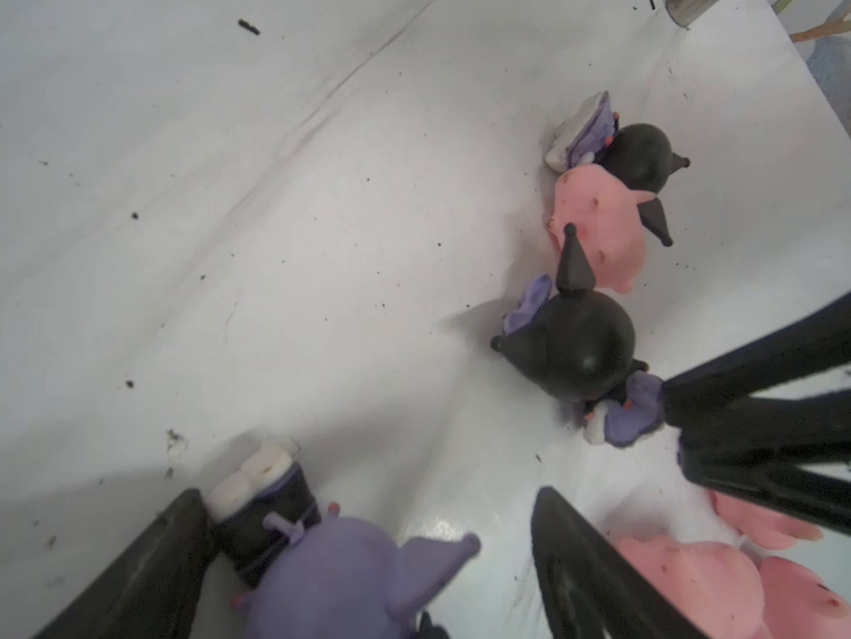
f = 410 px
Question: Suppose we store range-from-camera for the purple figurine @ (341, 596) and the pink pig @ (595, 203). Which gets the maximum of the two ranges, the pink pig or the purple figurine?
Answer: the pink pig

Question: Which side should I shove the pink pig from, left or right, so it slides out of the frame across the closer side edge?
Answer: left

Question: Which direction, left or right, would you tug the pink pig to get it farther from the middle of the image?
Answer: right

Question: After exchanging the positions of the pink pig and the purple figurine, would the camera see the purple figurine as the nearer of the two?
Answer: no

